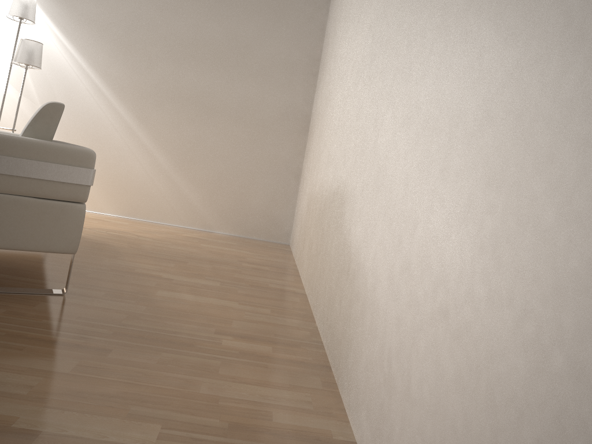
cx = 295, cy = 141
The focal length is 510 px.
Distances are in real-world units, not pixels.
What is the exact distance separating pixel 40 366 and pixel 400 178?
1053mm

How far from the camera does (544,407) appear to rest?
0.52 m

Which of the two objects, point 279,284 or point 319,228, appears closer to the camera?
point 319,228

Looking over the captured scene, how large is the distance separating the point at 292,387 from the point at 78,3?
4.16m

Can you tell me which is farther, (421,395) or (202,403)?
(202,403)

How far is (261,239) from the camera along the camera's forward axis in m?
4.54

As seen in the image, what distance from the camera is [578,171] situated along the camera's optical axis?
533mm

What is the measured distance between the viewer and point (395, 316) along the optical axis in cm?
108

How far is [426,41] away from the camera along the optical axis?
47.5 inches

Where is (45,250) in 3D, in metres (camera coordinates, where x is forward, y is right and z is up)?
(1.81, -0.90, -0.39)

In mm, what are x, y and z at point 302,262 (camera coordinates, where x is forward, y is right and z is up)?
(3178, 42, -761)

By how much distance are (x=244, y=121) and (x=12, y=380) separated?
3466mm

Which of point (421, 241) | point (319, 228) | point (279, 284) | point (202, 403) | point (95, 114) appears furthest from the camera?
point (95, 114)

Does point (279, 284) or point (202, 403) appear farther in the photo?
point (279, 284)

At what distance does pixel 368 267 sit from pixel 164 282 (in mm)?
1357

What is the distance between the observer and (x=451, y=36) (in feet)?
3.39

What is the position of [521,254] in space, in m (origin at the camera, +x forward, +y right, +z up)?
(0.62, 0.28, -0.14)

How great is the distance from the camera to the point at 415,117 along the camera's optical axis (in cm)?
119

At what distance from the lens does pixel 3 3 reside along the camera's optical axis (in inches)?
179

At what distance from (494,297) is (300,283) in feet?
7.79

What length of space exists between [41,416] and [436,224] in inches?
36.7

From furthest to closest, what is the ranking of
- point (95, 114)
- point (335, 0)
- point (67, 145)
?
point (95, 114) → point (335, 0) → point (67, 145)

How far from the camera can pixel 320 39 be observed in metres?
4.69
